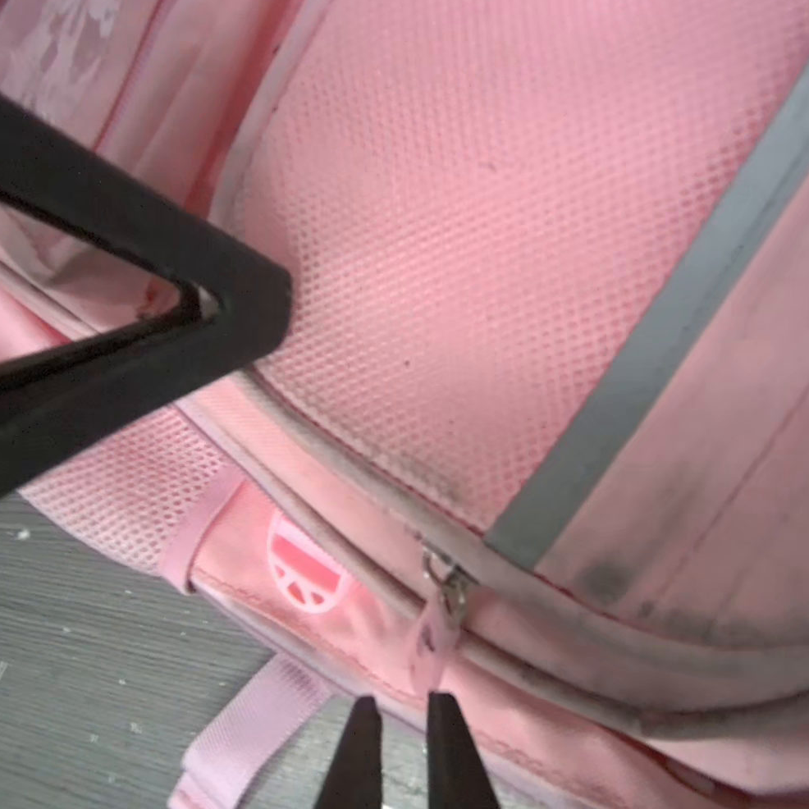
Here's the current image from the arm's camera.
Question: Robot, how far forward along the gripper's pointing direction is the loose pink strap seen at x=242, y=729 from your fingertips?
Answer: 7.1 cm

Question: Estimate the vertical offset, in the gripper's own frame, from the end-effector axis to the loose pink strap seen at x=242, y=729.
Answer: down by 10.5 cm

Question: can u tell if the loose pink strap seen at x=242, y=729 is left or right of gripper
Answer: left

